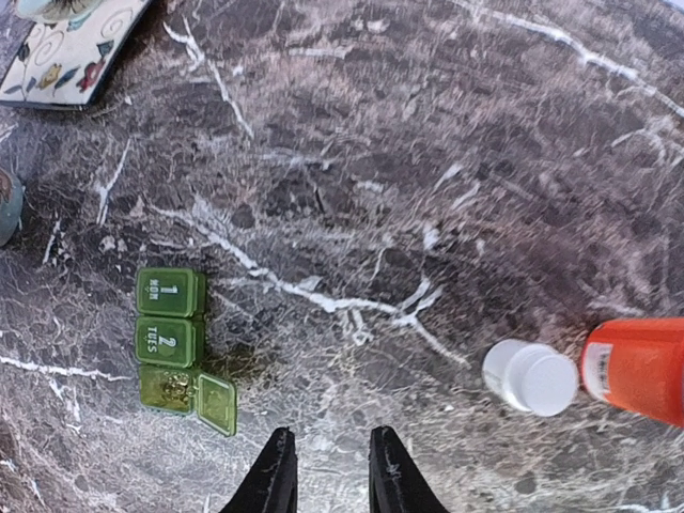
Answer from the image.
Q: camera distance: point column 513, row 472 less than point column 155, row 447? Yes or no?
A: Yes.
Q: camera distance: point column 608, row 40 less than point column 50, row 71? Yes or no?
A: Yes.
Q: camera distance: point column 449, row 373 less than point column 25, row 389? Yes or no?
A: Yes.
